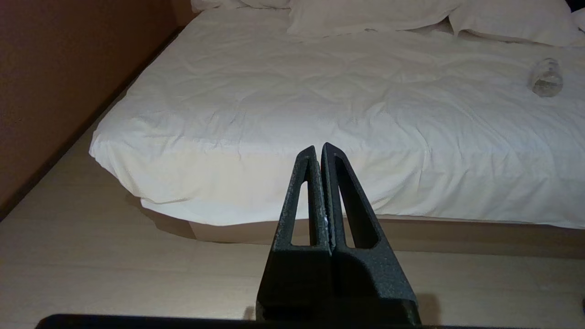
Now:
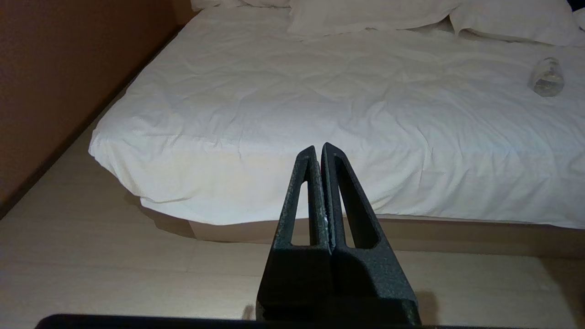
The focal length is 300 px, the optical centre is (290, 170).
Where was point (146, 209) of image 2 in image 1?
[146, 210]
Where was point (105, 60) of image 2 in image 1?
[106, 61]
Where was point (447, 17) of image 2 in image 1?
[446, 18]
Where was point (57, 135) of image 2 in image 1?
[57, 136]
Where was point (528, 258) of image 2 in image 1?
[528, 259]
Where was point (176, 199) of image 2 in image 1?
[176, 200]
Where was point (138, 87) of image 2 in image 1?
[138, 89]
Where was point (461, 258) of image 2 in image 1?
[461, 258]
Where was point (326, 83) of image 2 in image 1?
[325, 84]
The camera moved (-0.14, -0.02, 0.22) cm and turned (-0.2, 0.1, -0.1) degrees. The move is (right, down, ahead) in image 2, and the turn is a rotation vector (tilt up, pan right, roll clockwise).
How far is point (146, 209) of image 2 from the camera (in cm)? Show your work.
Match in image 1: (146, 210)
Lens distortion: small
With the camera's turn undone = (146, 210) rotated by (0.2, -0.1, 0.1) degrees = (145, 209)
Disparity in x = 145 - 146 = -1 px, too small to triangulate
Depth ~ 126.5 cm
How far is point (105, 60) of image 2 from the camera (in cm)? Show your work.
Match in image 1: (106, 61)
Lens distortion: small
With the camera's turn undone = (106, 61) rotated by (0.2, -0.1, 0.1) degrees = (105, 59)
Disparity in y = 59 - 60 = -1 px, too small to triangulate
Depth ~ 182.1 cm
